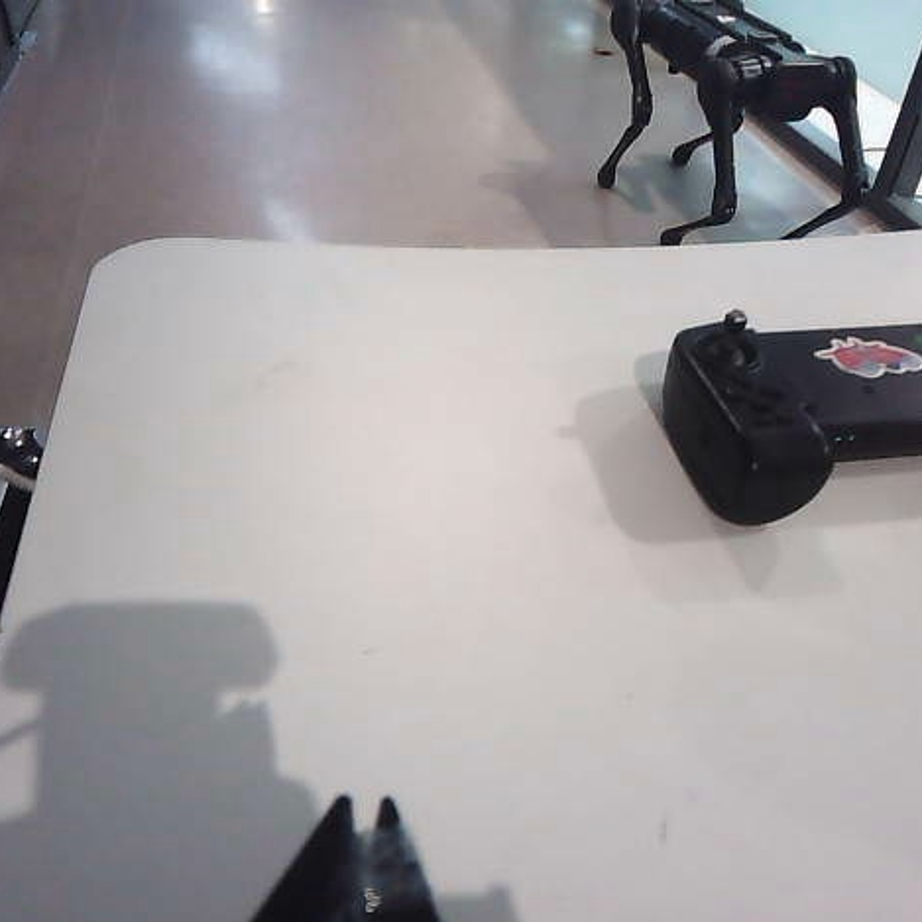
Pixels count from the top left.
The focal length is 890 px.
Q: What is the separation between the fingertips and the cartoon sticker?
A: Approx. 15.8 inches
